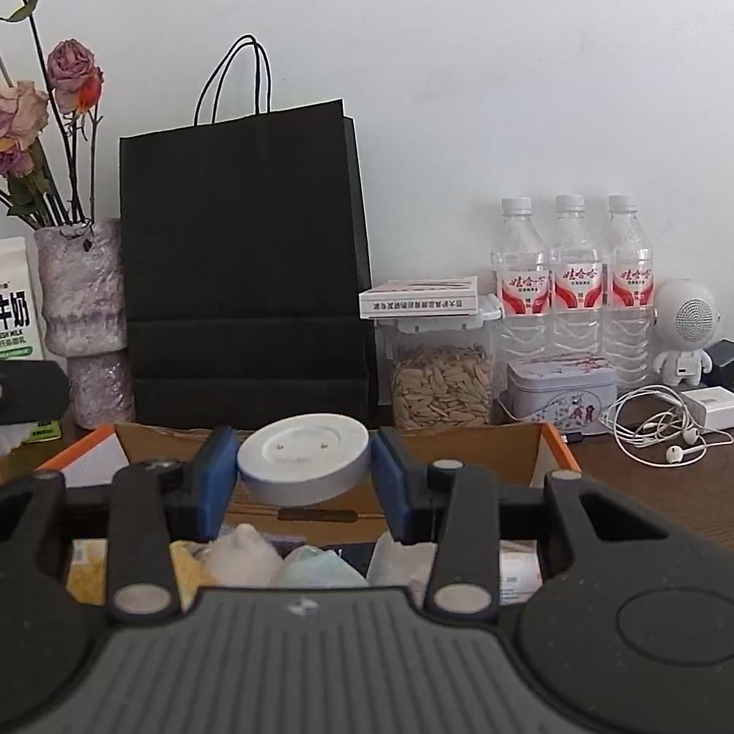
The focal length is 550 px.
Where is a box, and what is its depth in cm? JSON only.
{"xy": [440, 362], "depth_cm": 49.6}
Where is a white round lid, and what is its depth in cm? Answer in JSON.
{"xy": [310, 458], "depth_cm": 12.5}
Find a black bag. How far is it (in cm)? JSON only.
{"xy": [245, 246], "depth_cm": 52.3}
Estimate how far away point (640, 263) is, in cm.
49.8
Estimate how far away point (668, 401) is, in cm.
45.4
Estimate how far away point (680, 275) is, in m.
0.530
